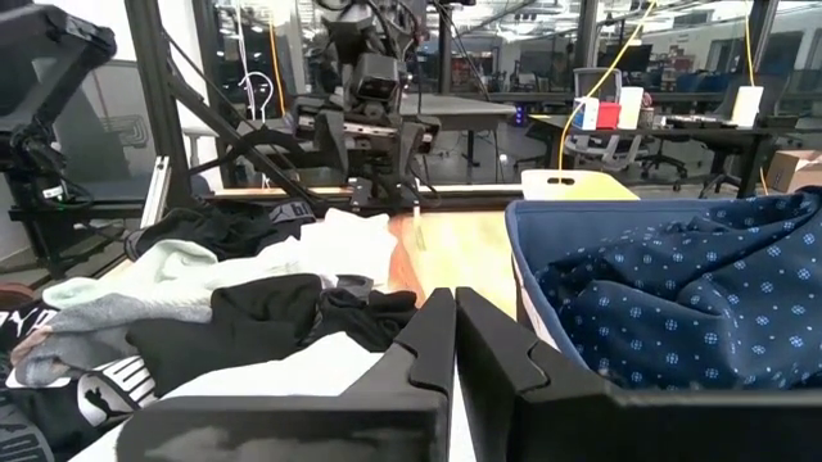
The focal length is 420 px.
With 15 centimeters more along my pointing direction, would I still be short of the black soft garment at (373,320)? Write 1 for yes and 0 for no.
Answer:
1
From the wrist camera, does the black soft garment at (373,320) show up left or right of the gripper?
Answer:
Left
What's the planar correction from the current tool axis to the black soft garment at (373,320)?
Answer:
Left by 5.2 centimeters, then down by 15.0 centimeters
